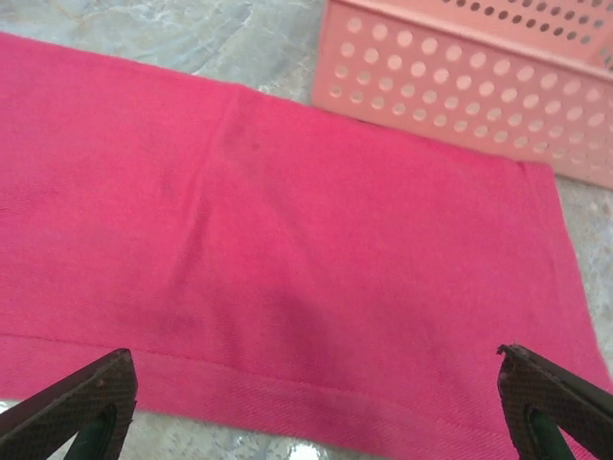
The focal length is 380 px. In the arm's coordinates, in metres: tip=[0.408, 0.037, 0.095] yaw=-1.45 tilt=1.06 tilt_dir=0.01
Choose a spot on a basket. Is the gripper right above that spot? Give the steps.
Basket: pixel (499, 77)
Going straight down, the gripper lands at: (282, 415)
Gap right in the picture ≈ 0.119 m
Gap up in the picture ≈ 0.181 m
Picture right, in the arm's axes = (cos(yaw), sin(yaw)) = (cos(-1.45), sin(-1.45)) = (0.121, -0.993)
Picture up, in the arm's axes = (-sin(yaw), cos(yaw)) = (0.993, 0.121)
Move = gap right × picture right + gap up × picture up = 0.119 × (0.121, -0.993) + 0.181 × (0.993, 0.121) = (0.194, -0.096) m
New position = tip + move = (0.408, 0.037) + (0.194, -0.096) = (0.602, -0.059) m
Length of the move = √(0.194² + (-0.096)²) = 0.216 m
Lined up (within 0.02 m)? 0.216 ≥ 0.02, so no
